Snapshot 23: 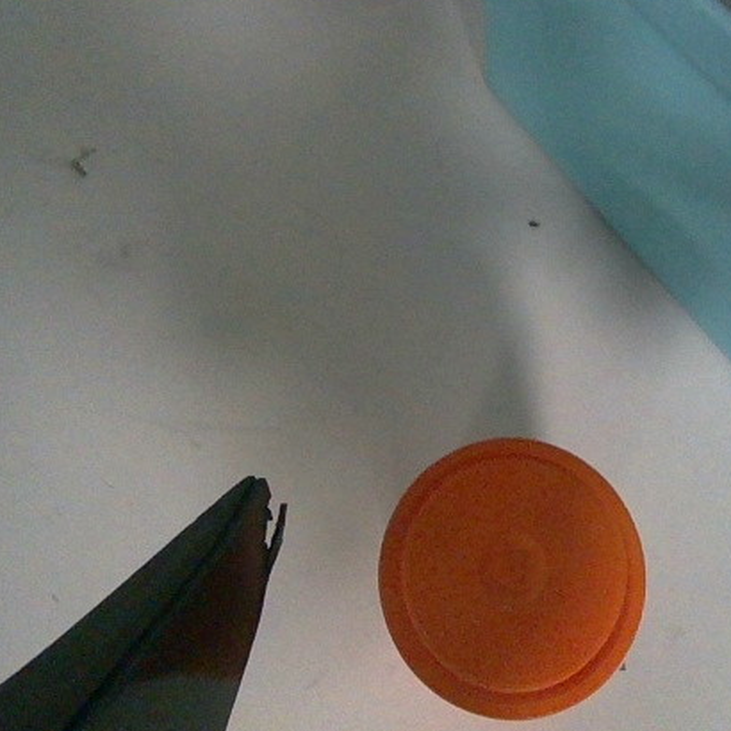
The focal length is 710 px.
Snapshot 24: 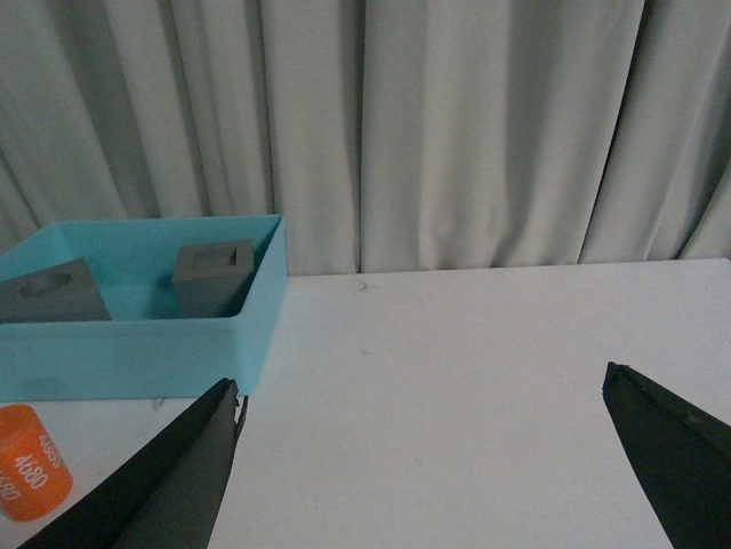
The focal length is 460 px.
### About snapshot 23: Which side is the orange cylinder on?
right

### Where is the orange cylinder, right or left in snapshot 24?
left

